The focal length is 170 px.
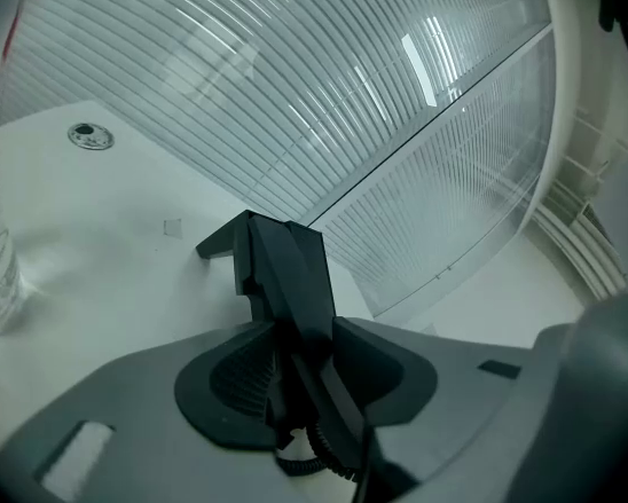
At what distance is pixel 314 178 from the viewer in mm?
367

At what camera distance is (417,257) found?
2.547ft

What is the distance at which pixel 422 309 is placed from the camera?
1.649 m

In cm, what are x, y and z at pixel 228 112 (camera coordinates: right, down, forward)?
(-14.1, -23.2, 21.7)

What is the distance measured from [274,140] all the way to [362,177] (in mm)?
208

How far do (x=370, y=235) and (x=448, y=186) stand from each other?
33.7cm

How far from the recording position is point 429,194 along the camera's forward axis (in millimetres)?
499

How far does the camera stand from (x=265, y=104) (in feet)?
0.749

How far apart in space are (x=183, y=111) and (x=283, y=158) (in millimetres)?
202

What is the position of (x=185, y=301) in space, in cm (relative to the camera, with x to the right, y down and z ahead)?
(-11.8, 4.9, 13.4)

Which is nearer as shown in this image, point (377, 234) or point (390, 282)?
point (377, 234)

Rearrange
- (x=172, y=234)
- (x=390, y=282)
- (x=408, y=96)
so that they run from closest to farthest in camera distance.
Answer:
(x=172, y=234) → (x=408, y=96) → (x=390, y=282)

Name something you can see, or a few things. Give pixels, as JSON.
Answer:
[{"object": "round cable port", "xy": [89, 138]}, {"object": "coiled cord", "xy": [303, 463]}, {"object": "telephone handset", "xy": [291, 282]}]

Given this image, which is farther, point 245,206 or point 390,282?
point 390,282

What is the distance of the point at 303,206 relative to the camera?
41.3cm

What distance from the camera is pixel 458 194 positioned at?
0.546 m

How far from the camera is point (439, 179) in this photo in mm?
465

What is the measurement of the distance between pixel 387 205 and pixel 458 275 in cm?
142.4
